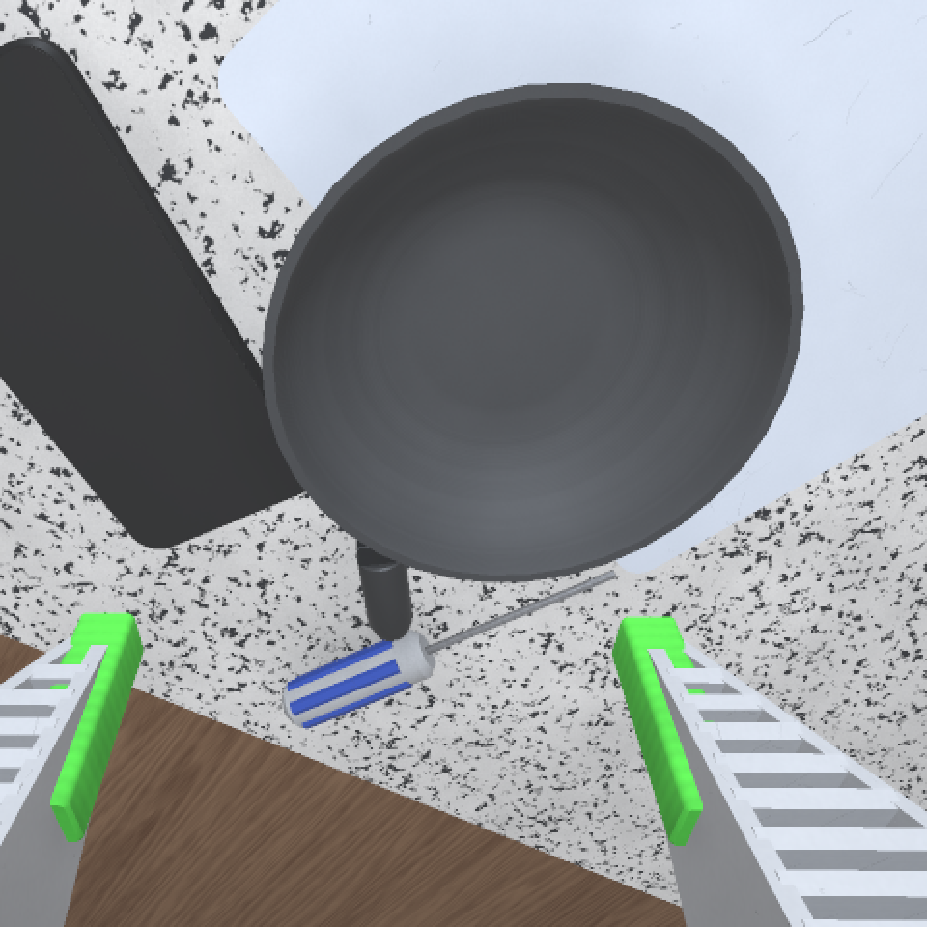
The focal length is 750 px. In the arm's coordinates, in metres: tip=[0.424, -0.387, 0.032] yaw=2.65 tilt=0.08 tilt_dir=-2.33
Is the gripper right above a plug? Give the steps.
Plug: at (385, 593)
Going straight down, the gripper lands at: (370, 328)
Offset right in the image ~ 0.006 m
Offset up in the image ~ -0.093 m
Image right, in the arm's axes = (cos(yaw), sin(yaw)) = (cos(2.65), sin(2.65)) = (-0.882, 0.472)
Image up, in the arm's axes = (-sin(yaw), cos(yaw)) = (-0.472, -0.882)
Move = offset right * image right + offset up * image up = 0.006 * (-0.882, 0.472) + (-0.093) * (-0.472, -0.882) = (0.039, 0.085) m
Target = tip + move = (0.424, -0.387) + (0.039, 0.085) = (0.463, -0.302) m
Distance to move = sqrt(0.039**2 + 0.085**2) = 0.094 m
Lined up (within 0.02 m)? 0.094 >= 0.02, so no
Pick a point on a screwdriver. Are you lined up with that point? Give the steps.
Screwdriver: at (387, 667)
Going straight down, the gripper lands at: (370, 328)
Offset right in the image ~ 0.007 m
Offset up in the image ~ -0.132 m
Image right, in the arm's axes = (cos(yaw), sin(yaw)) = (cos(2.65), sin(2.65)) = (-0.882, 0.472)
Image up, in the arm's axes = (-sin(yaw), cos(yaw)) = (-0.472, -0.882)
Move = offset right * image right + offset up * image up = 0.007 * (-0.882, 0.472) + (-0.132) * (-0.472, -0.882) = (0.056, 0.120) m
Target = tip + move = (0.424, -0.387) + (0.056, 0.120) = (0.480, -0.267) m
Distance to move = sqrt(0.056**2 + 0.120**2) = 0.132 m
Lined up (within 0.02 m)? 0.132 >= 0.02, so no
